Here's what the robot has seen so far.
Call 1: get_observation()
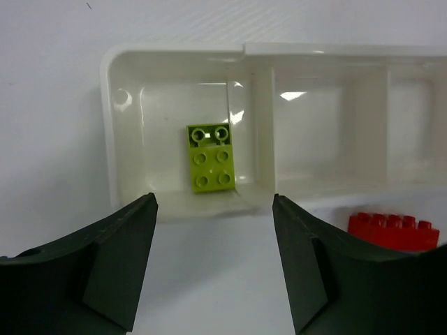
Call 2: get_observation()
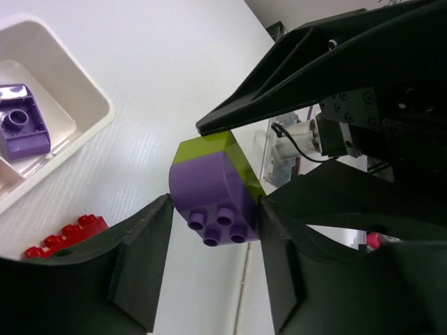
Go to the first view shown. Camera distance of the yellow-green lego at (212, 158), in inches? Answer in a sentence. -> The camera depth at the yellow-green lego at (212, 158) is 7.6 inches.
